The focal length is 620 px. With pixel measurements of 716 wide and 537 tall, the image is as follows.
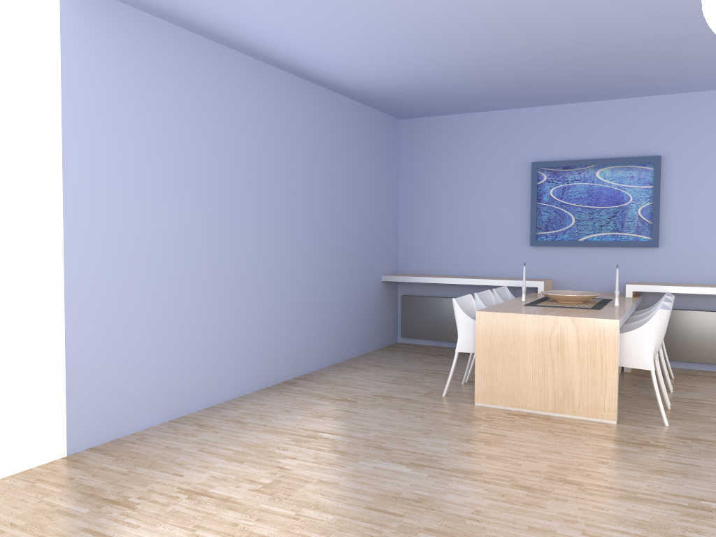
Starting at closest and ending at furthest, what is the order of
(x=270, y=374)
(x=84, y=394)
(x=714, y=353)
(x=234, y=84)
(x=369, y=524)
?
(x=369, y=524)
(x=84, y=394)
(x=234, y=84)
(x=270, y=374)
(x=714, y=353)

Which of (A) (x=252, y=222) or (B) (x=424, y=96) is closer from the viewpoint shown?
(A) (x=252, y=222)

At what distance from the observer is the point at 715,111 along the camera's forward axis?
5909mm

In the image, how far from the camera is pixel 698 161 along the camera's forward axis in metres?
5.99

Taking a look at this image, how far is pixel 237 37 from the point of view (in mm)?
4454

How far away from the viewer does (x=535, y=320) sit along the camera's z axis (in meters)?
4.48

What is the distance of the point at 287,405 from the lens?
15.3ft

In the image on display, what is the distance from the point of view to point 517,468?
134 inches

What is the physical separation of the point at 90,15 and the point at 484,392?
3641 mm

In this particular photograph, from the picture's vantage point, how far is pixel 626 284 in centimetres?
591

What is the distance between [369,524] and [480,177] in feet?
16.3

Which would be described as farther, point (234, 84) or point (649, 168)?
point (649, 168)

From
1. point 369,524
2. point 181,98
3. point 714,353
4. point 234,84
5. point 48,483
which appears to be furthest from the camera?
point 714,353

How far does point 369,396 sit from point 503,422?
1132 millimetres

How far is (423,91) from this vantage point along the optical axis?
19.9ft

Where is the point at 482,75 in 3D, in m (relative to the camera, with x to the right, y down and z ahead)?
(1.09, -1.69, 5.45)

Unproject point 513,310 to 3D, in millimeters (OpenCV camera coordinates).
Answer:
(1194, 319, 4760)

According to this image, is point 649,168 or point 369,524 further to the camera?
point 649,168

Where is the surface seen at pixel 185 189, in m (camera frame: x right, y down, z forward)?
(-1.20, -0.55, 4.33)

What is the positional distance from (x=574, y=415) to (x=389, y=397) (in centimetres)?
139

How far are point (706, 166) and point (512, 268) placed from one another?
6.96 feet

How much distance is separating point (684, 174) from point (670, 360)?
6.03 ft

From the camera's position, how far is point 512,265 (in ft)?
22.6
